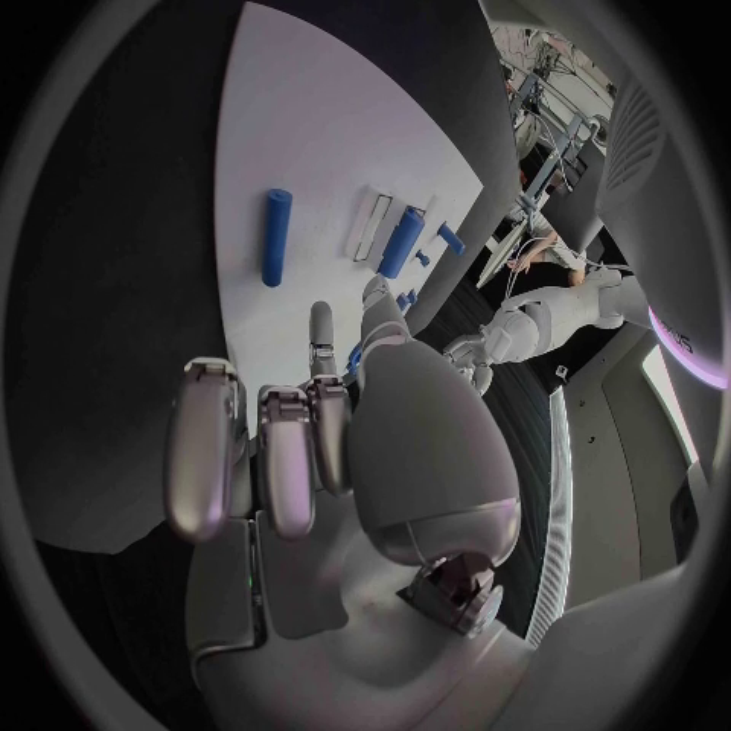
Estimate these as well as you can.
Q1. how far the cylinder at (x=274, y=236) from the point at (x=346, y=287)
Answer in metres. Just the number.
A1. 0.121

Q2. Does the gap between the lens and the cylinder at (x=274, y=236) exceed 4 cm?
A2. yes

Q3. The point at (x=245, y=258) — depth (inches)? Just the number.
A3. 4.4

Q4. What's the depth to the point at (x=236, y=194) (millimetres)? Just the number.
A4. 80

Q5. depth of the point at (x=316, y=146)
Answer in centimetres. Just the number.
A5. 9.1

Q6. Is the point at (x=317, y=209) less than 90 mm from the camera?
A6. no

